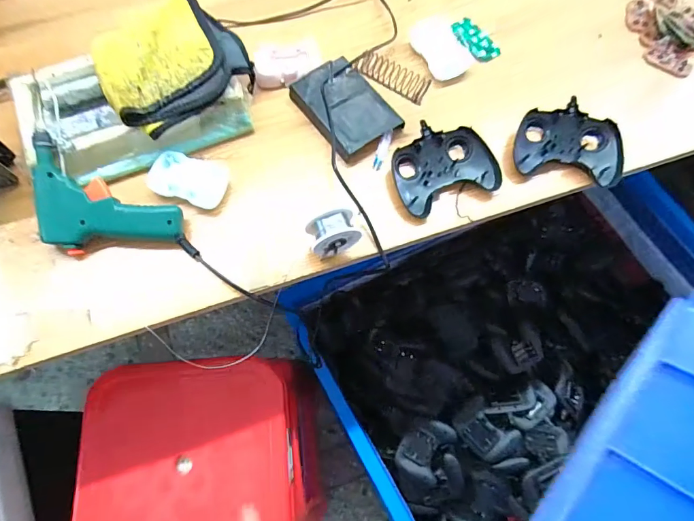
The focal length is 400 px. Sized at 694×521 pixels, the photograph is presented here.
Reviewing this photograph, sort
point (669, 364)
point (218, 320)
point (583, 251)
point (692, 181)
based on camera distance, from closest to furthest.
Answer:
point (669, 364) < point (583, 251) < point (218, 320) < point (692, 181)

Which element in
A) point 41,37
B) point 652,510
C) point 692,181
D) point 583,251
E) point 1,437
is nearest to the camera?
point 652,510

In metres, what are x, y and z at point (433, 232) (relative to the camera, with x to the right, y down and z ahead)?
(0.097, -0.030, 0.477)

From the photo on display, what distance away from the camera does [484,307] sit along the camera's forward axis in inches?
35.15

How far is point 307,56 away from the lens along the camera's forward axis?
0.550 metres

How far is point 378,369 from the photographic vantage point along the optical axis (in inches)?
32.34

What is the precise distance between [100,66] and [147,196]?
15.5 centimetres

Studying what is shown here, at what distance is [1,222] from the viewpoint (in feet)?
1.465

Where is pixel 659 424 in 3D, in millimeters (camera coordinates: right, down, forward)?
(249, 132, 340)

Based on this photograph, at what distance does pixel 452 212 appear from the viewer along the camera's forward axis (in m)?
0.487

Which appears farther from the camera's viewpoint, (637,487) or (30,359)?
(30,359)

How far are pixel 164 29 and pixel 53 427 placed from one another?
0.867 metres

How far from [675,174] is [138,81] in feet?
5.340

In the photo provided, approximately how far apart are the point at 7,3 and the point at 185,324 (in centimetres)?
81.0

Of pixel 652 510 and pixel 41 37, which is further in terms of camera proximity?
pixel 41 37

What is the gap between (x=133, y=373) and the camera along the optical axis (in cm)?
58.4

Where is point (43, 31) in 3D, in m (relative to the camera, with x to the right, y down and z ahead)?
(-0.447, -0.335, 0.577)

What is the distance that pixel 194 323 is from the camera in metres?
1.141

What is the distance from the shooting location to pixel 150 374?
0.592 m

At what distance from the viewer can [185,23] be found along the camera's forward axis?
47.7 cm

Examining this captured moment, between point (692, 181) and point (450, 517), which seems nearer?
point (450, 517)

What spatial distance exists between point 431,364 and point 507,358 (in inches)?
6.07

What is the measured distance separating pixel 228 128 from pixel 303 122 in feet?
0.313
